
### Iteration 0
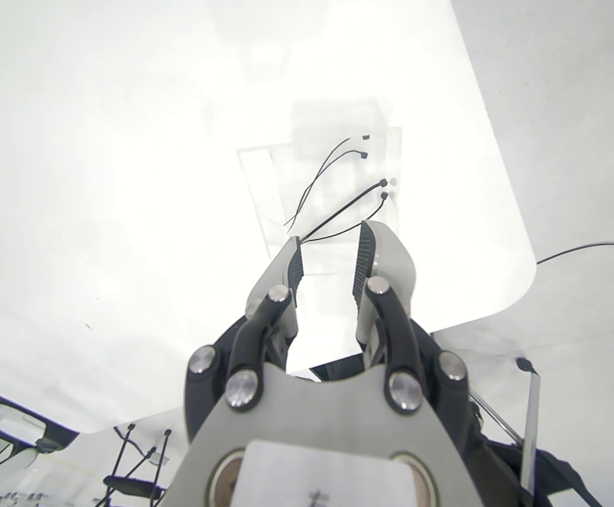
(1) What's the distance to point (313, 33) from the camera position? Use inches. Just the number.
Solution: 5.2

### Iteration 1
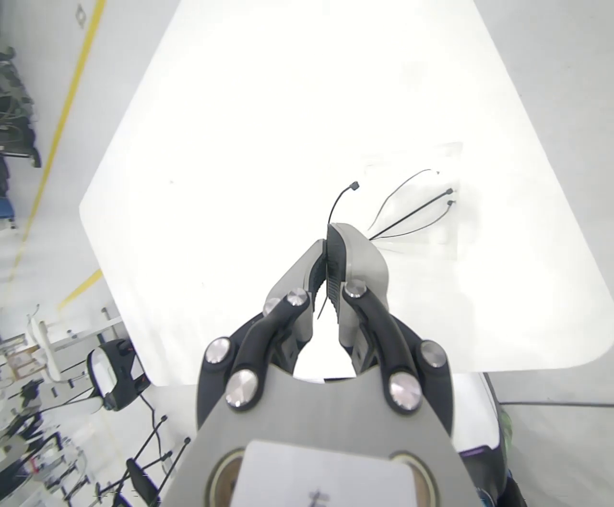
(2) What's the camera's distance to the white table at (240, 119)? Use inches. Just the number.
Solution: 12.1
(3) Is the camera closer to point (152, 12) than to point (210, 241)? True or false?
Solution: False.
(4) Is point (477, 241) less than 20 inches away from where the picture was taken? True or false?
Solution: True.

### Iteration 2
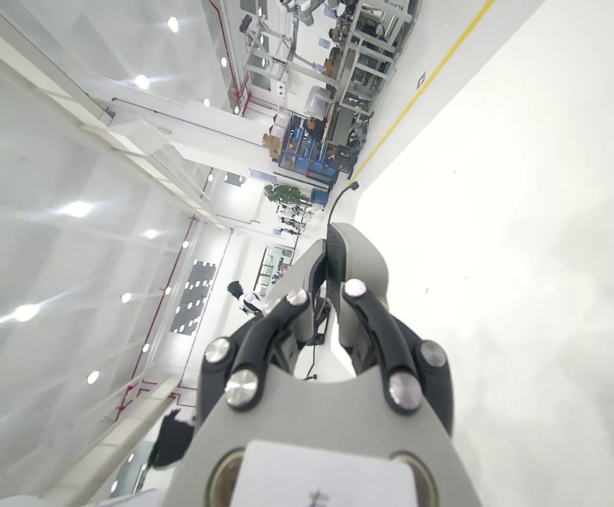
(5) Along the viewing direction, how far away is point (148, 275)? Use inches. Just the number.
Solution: 241.2
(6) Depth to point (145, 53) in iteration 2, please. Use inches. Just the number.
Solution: 170.4
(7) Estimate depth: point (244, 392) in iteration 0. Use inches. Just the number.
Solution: 2.2

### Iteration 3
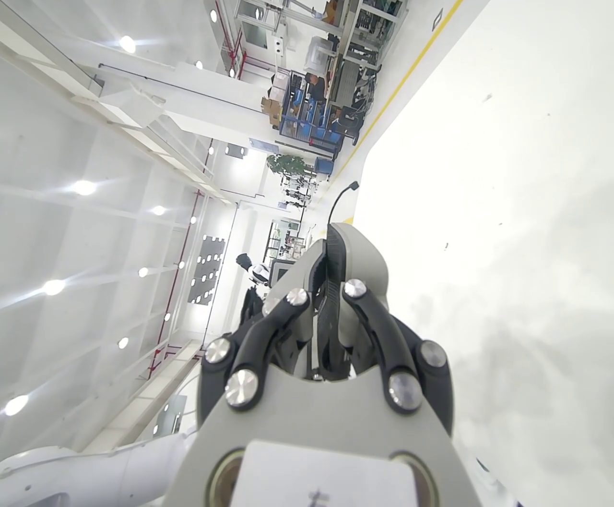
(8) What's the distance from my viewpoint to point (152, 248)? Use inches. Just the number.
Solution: 233.8
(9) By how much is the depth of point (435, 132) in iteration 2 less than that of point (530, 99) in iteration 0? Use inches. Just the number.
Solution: 8.7
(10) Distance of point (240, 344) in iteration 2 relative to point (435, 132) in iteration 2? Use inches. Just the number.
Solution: 20.8

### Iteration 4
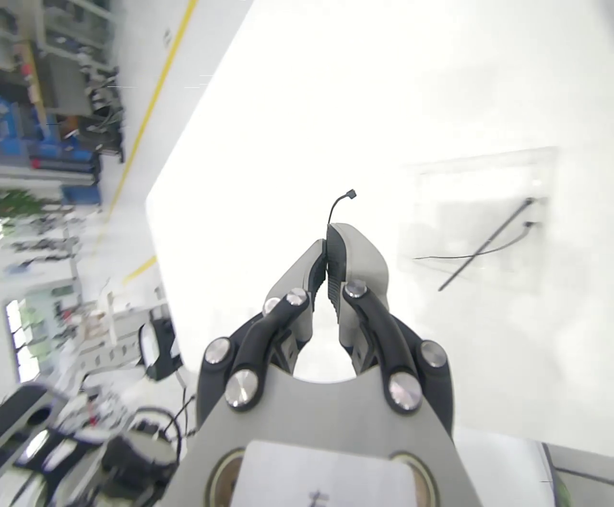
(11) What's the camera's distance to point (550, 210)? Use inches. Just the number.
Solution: 6.3
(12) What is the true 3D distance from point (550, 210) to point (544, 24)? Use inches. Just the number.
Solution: 5.2
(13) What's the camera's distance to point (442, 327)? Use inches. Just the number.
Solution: 8.4
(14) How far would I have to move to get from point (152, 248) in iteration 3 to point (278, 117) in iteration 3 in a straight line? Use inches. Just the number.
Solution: 197.6
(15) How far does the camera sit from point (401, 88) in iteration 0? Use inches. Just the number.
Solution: 5.4
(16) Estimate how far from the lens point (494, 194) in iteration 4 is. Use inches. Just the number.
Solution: 7.0
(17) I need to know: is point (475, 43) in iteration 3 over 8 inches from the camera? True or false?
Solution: True.
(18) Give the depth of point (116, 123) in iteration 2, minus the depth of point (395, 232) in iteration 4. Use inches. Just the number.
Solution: 152.1
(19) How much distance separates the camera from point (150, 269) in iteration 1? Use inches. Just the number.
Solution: 20.0
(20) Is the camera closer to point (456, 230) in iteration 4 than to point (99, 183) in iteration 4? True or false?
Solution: True.
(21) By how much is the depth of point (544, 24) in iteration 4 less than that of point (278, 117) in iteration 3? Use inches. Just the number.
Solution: 163.6
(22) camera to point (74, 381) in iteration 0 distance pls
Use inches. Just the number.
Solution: 15.4
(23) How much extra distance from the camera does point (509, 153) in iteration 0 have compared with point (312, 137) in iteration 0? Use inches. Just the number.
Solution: 23.1
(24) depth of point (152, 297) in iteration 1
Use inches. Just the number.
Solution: 20.9
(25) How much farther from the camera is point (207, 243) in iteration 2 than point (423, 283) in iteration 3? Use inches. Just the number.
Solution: 274.3
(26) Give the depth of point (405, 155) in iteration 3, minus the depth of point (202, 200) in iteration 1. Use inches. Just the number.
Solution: 4.2
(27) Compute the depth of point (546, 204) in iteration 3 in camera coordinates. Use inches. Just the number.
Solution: 7.6
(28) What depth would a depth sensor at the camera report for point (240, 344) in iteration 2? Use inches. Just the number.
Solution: 3.0
